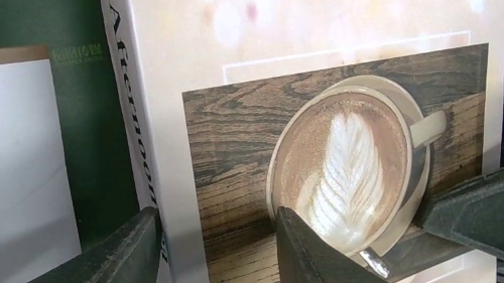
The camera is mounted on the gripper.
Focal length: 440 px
- Name the side of the white book @ (262, 7) where the green book @ (28, 14) isn't, left or right.
- Right.
- A sideways reach starts at the green book @ (28, 14) and ends at the white book @ (262, 7). Which image direction is that, left or right?
- Right.
